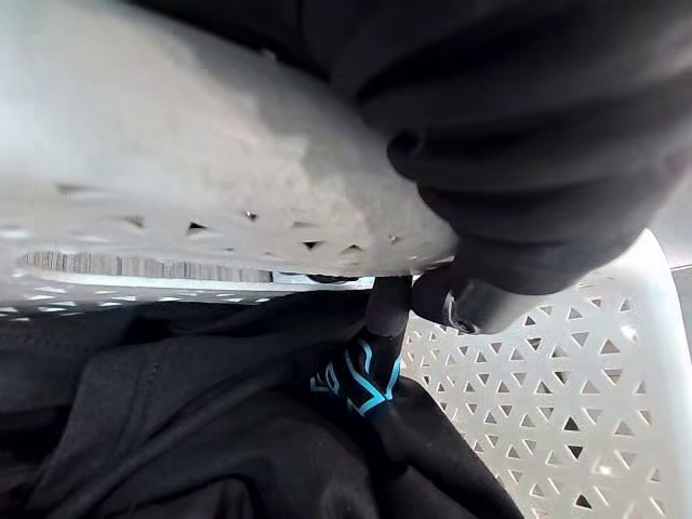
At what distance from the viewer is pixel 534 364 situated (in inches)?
5.92

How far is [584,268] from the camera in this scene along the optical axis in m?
0.063

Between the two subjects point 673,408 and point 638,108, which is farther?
point 673,408

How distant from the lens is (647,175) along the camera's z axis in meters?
0.049

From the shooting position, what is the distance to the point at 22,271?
0.071 metres

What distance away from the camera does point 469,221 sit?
0.203 ft

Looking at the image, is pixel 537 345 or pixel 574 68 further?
pixel 537 345

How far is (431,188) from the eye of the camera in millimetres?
62

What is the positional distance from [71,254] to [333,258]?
5.7 cm

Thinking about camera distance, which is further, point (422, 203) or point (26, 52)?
point (422, 203)

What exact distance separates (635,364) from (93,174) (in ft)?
0.531

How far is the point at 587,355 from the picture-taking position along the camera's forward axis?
0.130 m

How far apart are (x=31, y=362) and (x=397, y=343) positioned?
11.9cm

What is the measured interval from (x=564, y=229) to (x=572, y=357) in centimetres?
10.6

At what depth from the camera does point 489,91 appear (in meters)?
0.043

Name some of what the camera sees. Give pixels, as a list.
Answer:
- black cloth (163, 434)

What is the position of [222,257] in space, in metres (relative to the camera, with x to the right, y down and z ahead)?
(-0.031, -0.003, 0.076)

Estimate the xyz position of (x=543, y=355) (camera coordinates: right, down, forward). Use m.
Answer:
(0.084, 0.038, 0.147)
